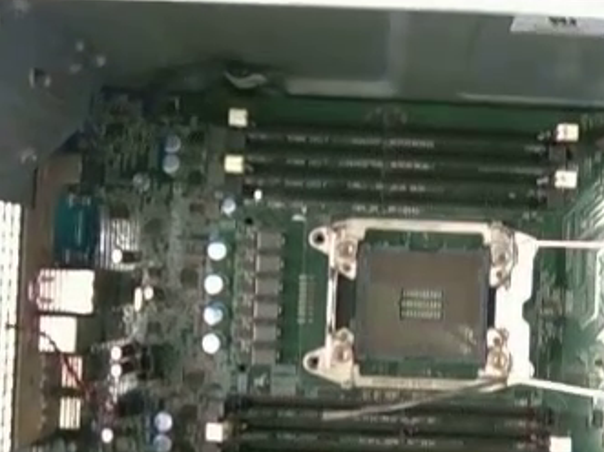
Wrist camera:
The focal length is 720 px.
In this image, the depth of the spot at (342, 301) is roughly 0.323 m.
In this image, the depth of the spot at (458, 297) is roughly 0.317 m.
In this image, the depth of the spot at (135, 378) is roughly 0.332 m.
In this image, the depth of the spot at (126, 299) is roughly 0.336 m.
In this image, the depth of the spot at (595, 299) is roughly 0.312 m.
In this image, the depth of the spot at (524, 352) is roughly 0.302 m.
